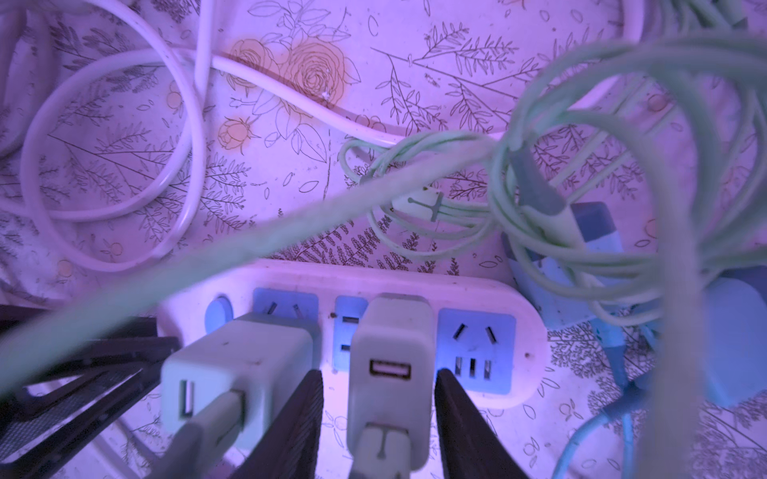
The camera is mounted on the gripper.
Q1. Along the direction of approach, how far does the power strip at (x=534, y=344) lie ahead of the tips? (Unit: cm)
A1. Approx. 2.4 cm

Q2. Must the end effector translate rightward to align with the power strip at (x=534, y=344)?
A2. Yes

